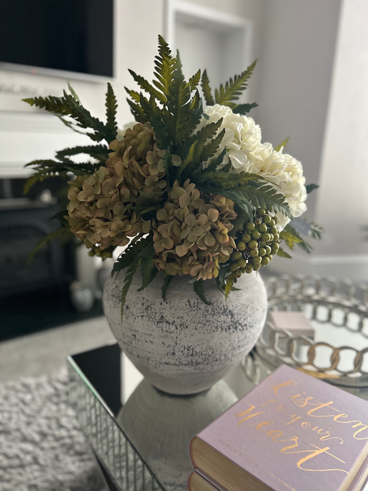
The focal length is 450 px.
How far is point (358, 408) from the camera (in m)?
0.71
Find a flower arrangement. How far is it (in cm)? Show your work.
Position in the image: (178, 180)
Endpoints: (23, 99), (318, 232)
Span in pixels = sqrt((318 - 23)**2 + (232 - 99)**2) = 324 px
Physical span ~ 49.7 cm
Depth = focal length * physical span / span in pixels = 450 * 49.7 / 324 = 69.0 cm
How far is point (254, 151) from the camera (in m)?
0.70
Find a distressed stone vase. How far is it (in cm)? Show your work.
Position in the image: (186, 328)
Endpoints: (111, 328), (261, 328)
Span in pixels = 261 - 111 = 150 px
Physical span ~ 25.2 cm
Depth = focal length * physical span / span in pixels = 450 * 25.2 / 150 = 75.6 cm
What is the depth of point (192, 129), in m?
0.68
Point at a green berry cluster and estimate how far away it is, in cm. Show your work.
Position in the image: (255, 244)
Endpoints: (236, 277), (270, 216)
Span in pixels = sqrt((270 - 236)**2 + (277 - 216)**2) = 70 px
Physical span ~ 10.9 cm
Depth = focal length * physical span / span in pixels = 450 * 10.9 / 70 = 70.1 cm
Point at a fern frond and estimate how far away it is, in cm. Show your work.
Position in the image: (177, 103)
Endpoints: (174, 144), (178, 51)
Span in pixels = sqrt((178 - 174)**2 + (144 - 51)**2) = 93 px
Physical span ~ 13.6 cm
Depth = focal length * physical span / span in pixels = 450 * 13.6 / 93 = 65.8 cm
